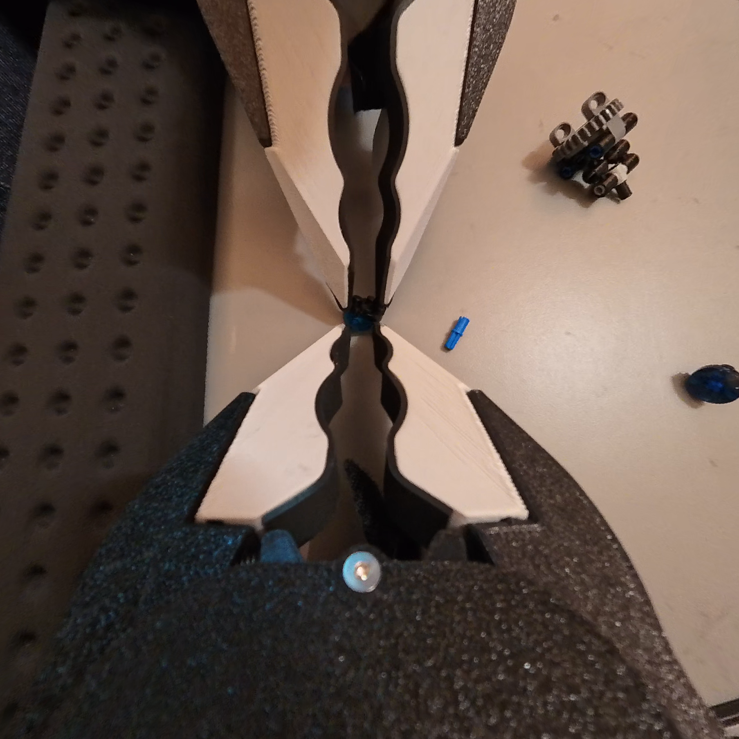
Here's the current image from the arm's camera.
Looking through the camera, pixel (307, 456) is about 8cm away.
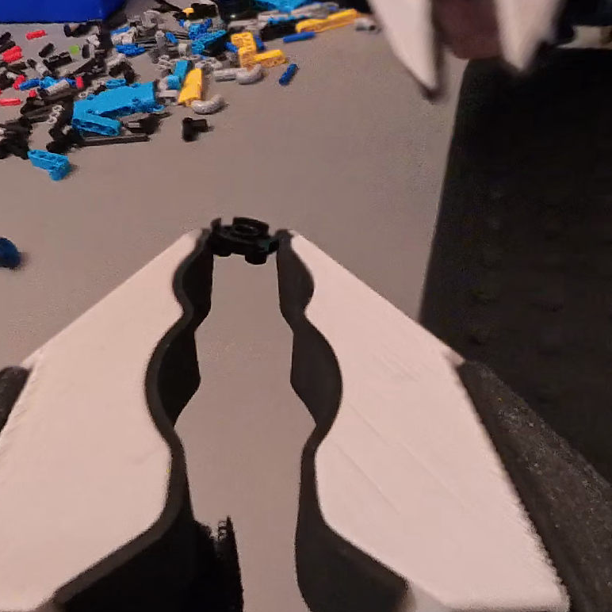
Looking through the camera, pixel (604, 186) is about 30cm away.
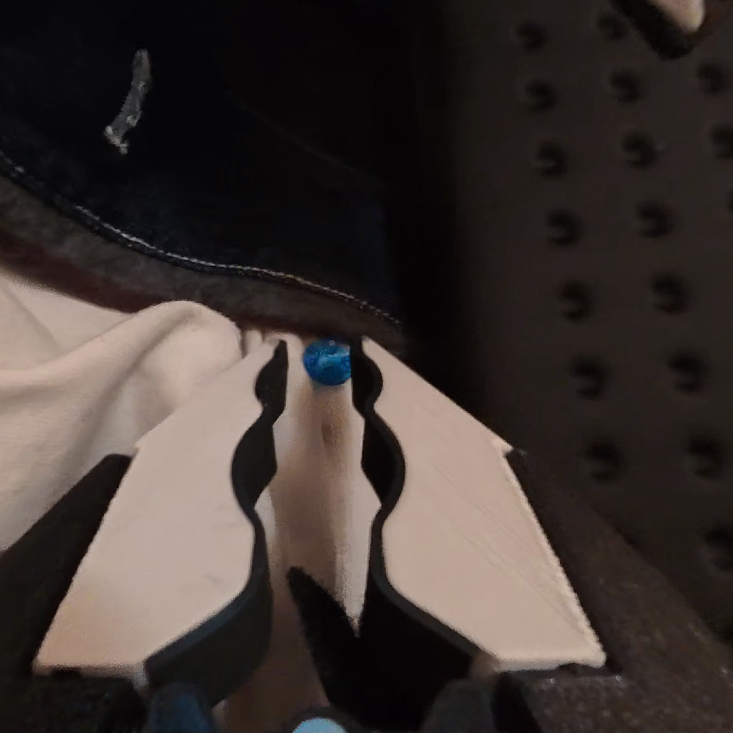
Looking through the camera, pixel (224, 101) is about 16cm away.
